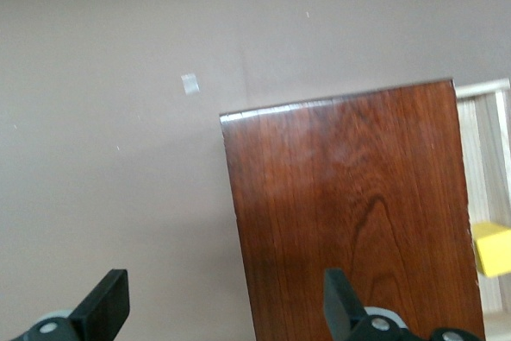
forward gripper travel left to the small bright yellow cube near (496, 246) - 24.5 cm
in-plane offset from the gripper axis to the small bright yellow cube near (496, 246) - right 32.4 cm, down 7.3 cm
